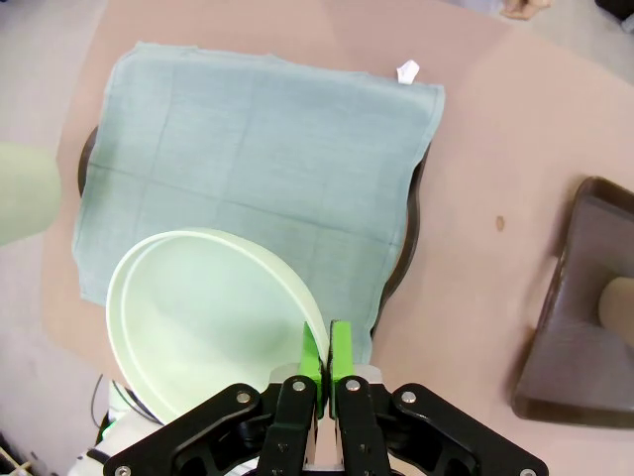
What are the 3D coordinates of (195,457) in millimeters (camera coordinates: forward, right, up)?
(83, -33, -58)

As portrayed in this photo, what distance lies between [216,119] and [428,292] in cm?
30.5

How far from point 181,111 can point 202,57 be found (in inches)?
2.77

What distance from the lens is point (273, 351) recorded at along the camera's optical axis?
167 mm

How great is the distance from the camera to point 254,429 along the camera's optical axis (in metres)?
0.096

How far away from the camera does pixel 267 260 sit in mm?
136

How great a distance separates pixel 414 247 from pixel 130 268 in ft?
0.853

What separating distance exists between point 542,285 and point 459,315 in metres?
0.105

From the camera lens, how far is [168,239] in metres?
0.147

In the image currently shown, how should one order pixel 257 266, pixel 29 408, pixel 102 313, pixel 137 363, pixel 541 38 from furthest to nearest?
pixel 29 408 → pixel 102 313 → pixel 541 38 → pixel 137 363 → pixel 257 266

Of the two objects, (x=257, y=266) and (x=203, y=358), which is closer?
(x=257, y=266)

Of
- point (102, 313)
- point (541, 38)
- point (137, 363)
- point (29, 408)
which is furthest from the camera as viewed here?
point (29, 408)

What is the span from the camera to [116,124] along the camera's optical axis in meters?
0.397

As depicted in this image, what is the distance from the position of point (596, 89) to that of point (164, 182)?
54.3cm

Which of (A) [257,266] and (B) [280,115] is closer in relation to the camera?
(A) [257,266]

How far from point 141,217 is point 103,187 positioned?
7.3 centimetres

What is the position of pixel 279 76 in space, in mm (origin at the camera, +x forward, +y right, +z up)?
(356, -41, 179)

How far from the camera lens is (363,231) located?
1.211 feet

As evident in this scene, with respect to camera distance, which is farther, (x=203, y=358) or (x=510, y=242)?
(x=510, y=242)

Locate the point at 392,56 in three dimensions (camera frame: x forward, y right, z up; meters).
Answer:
(0.355, 0.082, 0.208)

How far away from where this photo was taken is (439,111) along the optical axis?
1.077ft

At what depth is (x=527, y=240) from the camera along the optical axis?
1.146ft

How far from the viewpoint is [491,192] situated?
1.155ft
